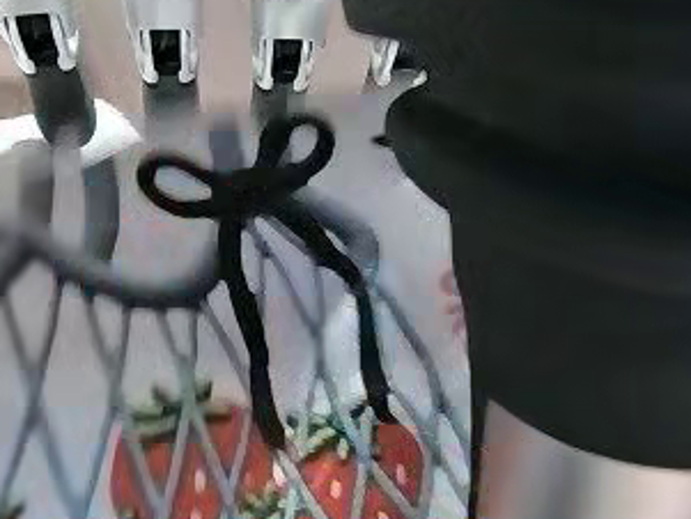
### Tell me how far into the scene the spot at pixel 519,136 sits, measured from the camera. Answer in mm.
66

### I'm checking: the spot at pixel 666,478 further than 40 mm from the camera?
Yes

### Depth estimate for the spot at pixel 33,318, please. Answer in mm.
98

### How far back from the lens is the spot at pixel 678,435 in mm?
72

